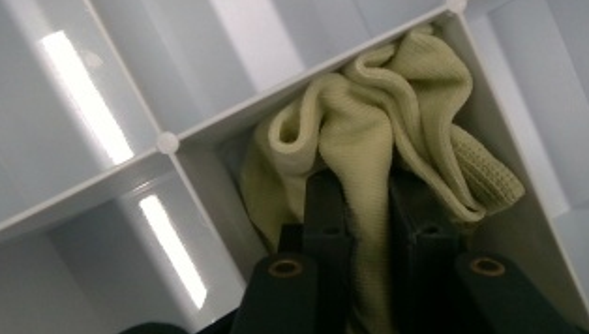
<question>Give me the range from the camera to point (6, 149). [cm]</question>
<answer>12.5</answer>
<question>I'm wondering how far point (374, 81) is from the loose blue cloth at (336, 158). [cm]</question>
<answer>No loose blue cloth visible</answer>
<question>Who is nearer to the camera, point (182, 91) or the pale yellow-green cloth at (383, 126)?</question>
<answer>pale yellow-green cloth at (383, 126)</answer>
